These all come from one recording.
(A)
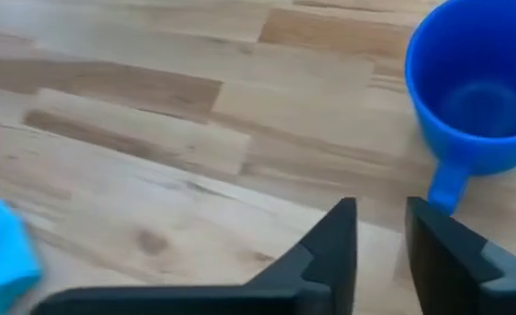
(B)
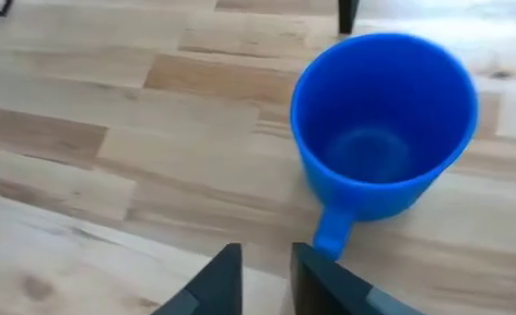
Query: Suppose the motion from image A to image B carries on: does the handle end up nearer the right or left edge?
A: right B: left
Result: B
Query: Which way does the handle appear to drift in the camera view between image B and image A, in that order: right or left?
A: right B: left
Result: A
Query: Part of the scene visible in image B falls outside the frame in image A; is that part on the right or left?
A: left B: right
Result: B
